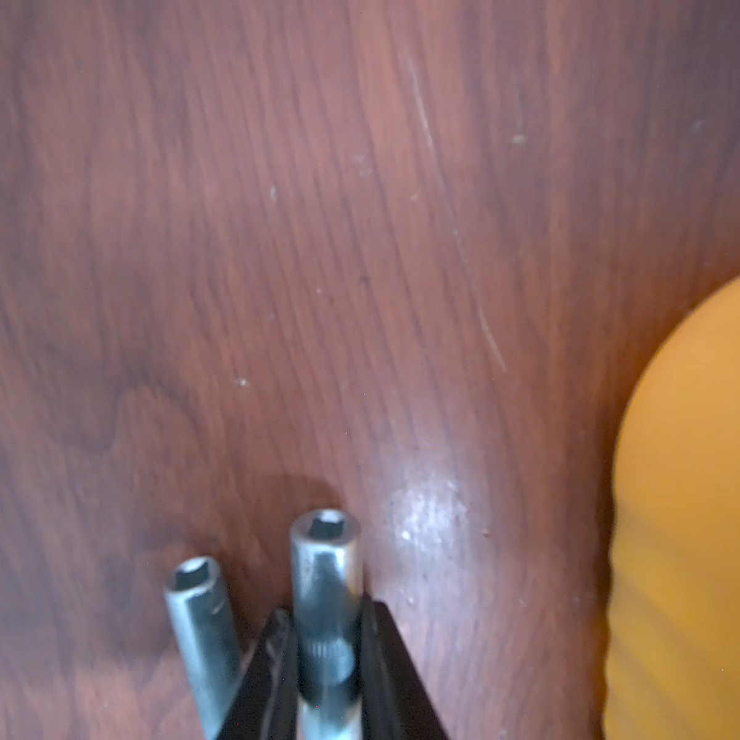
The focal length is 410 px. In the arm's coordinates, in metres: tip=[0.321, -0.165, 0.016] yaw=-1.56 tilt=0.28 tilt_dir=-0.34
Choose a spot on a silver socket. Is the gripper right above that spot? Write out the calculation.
Silver socket: pixel (325, 560)
Where the gripper would land: (334, 609)
Offset right in the picture ≈ -0.003 m
Offset up in the picture ≈ 0.019 m
Picture right, in the arm's axes = (cos(yaw), sin(yaw)) = (cos(-1.56), sin(-1.56)) = (0.011, -1.000)
Picture up, in the arm's axes = (-sin(yaw), cos(yaw)) = (1.000, 0.011)
Move = offset right × picture right + offset up × picture up = -0.003 × (0.011, -1.000) + 0.019 × (1.000, 0.011) = (0.019, 0.003) m
Goal = tip + move = (0.321, -0.165) + (0.019, 0.003) = (0.340, -0.162) m
Length of the move = √(0.019² + 0.003²) = 0.019 m
Lined up (within 0.02 m)? 0.019 < 0.02, so yes
